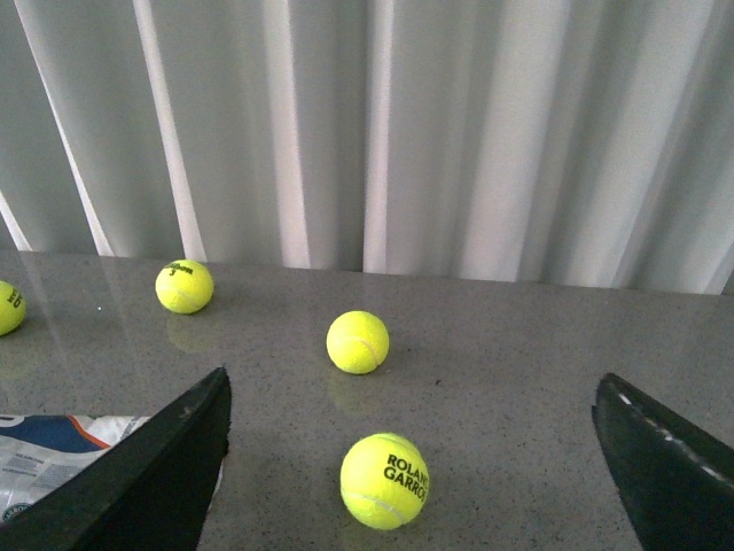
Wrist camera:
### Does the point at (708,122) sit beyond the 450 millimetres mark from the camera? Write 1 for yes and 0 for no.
1

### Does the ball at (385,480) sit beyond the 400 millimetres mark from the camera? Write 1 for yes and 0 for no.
0

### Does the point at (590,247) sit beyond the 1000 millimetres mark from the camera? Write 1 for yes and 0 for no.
0

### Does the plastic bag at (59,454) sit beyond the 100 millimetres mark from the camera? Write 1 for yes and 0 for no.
1

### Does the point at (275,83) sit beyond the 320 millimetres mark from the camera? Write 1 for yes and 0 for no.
1

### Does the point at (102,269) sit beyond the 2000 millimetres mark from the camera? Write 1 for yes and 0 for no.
0

